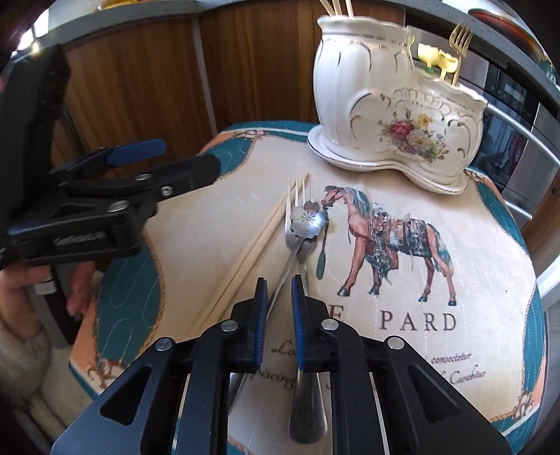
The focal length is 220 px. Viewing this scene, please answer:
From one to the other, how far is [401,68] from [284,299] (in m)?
0.19

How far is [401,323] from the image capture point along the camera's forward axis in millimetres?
111

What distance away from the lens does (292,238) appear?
15.7 cm

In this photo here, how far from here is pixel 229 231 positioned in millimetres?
164

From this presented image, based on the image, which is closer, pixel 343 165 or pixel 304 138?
pixel 343 165

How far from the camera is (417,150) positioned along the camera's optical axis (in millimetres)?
154

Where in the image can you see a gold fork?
(460,42)

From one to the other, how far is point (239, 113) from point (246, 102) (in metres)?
0.04

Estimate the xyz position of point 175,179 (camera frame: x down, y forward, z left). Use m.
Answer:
(-0.025, 0.092, 0.050)

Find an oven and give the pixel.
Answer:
(517,116)

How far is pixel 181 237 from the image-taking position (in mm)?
162

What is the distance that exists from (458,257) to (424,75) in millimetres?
154

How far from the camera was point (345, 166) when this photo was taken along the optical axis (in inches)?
7.32

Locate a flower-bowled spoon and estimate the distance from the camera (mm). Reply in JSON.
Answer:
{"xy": [308, 220], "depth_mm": 163}

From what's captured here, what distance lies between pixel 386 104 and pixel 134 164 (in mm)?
441

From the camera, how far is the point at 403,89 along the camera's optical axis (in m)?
0.12

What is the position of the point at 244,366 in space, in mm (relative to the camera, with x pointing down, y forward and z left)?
(46, 63, 12)

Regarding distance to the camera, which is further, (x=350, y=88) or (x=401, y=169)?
(x=401, y=169)

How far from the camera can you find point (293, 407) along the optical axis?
85 mm

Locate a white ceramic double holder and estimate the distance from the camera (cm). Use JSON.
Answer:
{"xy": [391, 104], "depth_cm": 12.9}

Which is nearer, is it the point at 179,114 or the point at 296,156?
the point at 296,156
